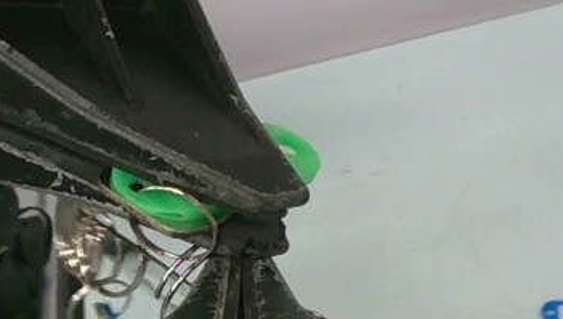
Distance of the spot at pixel (x=528, y=305) from the lens?
~0.495 m
Distance of the spot at pixel (x=480, y=185) from the lens?
~0.589 m
Distance of the spot at pixel (x=212, y=188) from the lens?
~0.124 m
Distance of the spot at pixel (x=175, y=113) from the lens?
~0.137 m
Distance of the spot at pixel (x=550, y=129) from the lens?
~0.630 m
Distance of the spot at pixel (x=169, y=84) from the lens?
~0.146 m
Let me check the distance from the spot at pixel (x=528, y=305) to the spot at pixel (x=212, y=188).
~0.427 m
